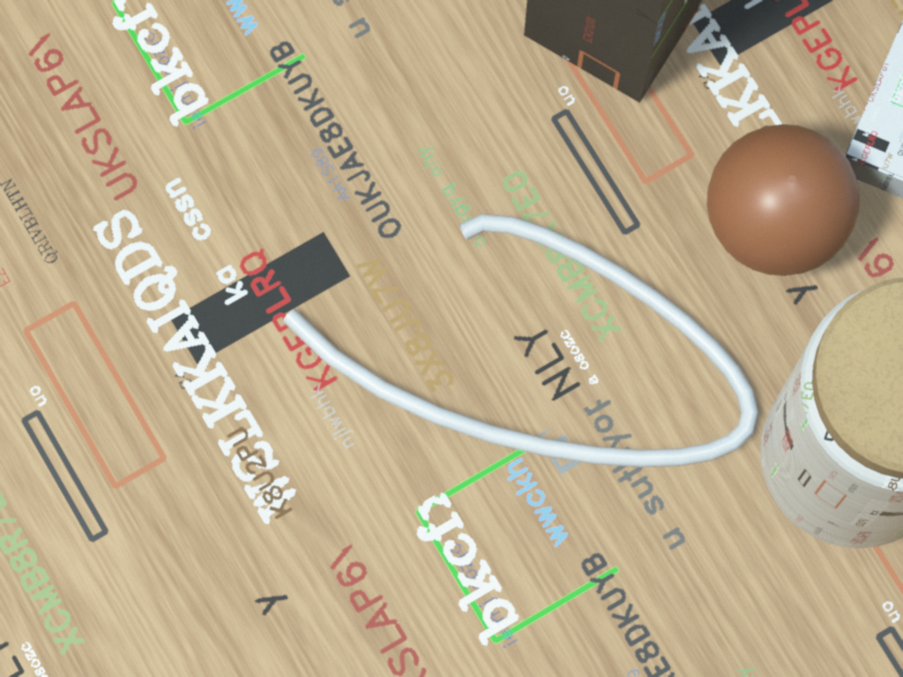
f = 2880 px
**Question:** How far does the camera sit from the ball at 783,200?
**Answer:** about 105.0cm

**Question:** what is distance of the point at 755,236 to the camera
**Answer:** about 105.7cm

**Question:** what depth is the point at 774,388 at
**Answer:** about 109.1cm

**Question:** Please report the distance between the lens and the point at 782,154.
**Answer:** about 105.5cm

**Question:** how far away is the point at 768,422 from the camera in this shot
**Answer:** about 106.1cm

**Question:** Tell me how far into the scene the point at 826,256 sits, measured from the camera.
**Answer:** about 106.8cm

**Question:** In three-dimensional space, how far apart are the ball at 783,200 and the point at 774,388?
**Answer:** about 8.1cm

